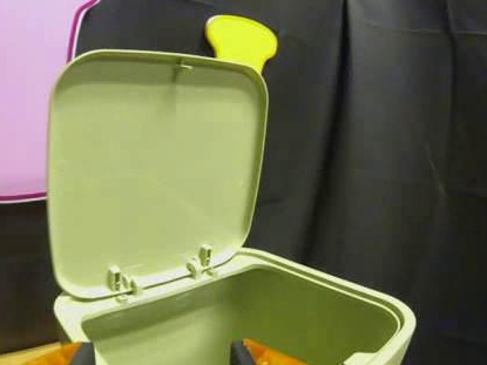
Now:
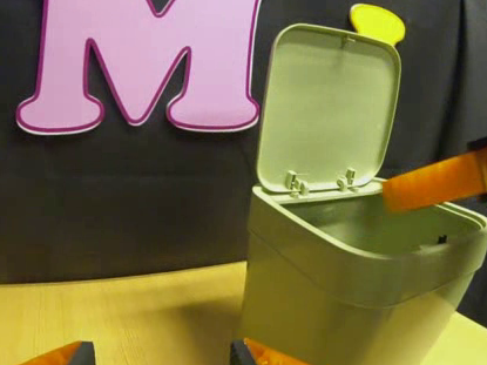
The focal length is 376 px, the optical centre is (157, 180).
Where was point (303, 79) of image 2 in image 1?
[113, 129]
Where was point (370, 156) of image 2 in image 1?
[231, 223]
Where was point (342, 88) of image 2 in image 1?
[176, 136]
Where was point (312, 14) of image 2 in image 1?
[153, 34]
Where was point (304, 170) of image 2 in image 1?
[133, 261]
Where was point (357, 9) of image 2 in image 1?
[215, 23]
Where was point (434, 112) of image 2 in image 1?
[316, 134]
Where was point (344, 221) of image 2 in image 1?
[204, 310]
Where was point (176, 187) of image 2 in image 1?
out of view
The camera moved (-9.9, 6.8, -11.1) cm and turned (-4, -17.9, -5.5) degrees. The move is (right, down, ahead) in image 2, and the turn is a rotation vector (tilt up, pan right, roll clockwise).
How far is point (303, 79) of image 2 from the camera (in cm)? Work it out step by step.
Match in image 1: (113, 129)
Lens distortion: too large to triangulate
Depth by eye ≈ 36.1 cm
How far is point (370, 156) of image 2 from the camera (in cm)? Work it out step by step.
Match in image 1: (231, 223)
Lens distortion: too large to triangulate
Depth by eye ≈ 41.6 cm
